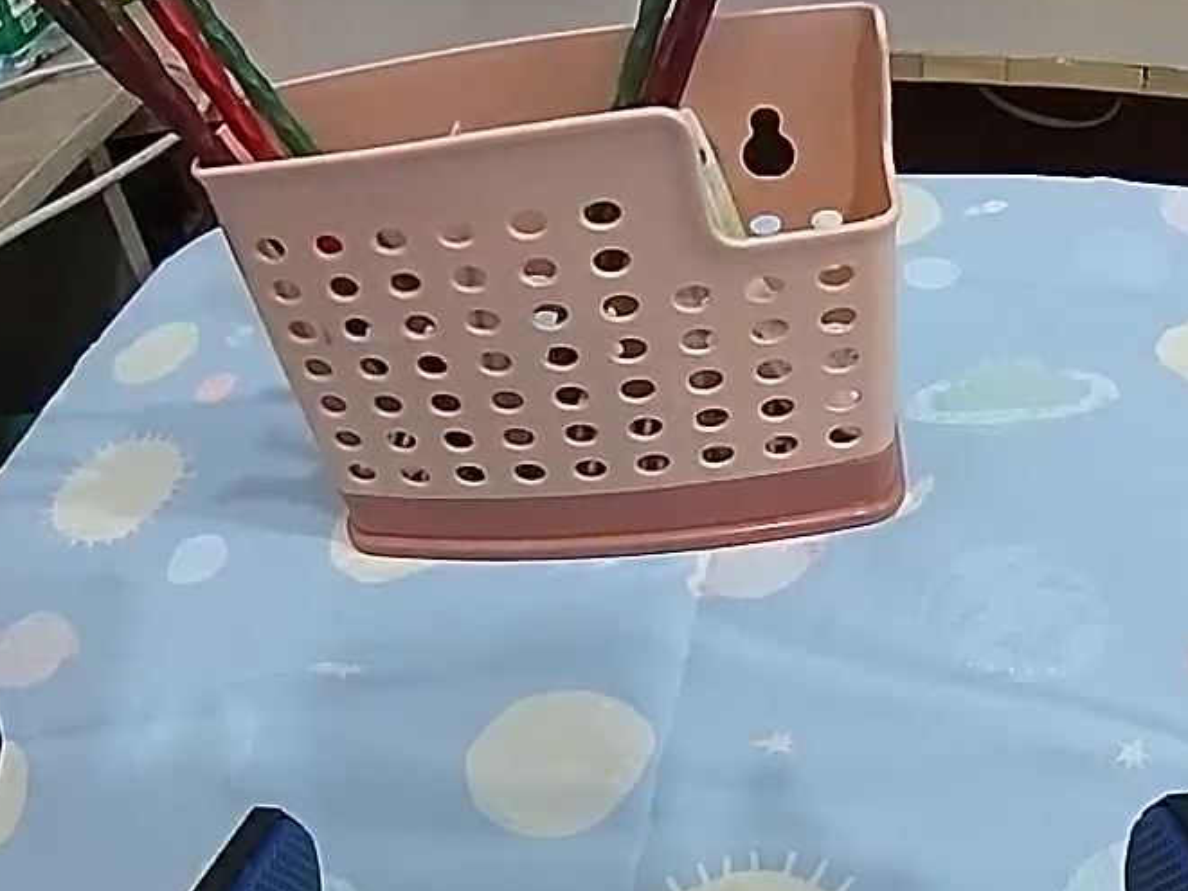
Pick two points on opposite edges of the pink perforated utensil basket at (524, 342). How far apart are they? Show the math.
True size ≈ 15.5 cm
Edges: (533, 38), (595, 553)
Apparent size = √((595 - 533)² + (553 - 38)²) = 519 px
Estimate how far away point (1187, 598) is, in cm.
30.6
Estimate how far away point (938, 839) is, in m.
0.26
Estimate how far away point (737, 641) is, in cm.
31.4
